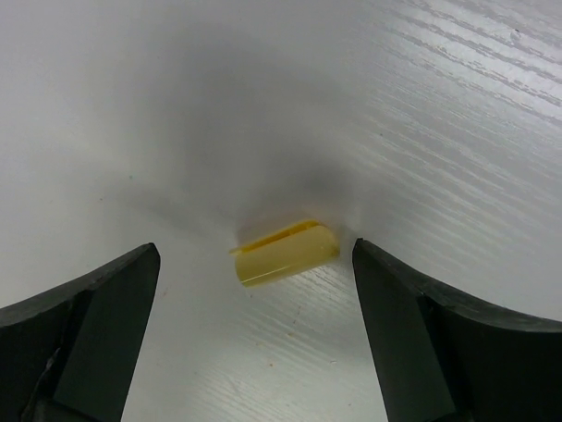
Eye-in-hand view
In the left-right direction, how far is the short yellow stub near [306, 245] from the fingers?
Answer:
right: 0.021 m
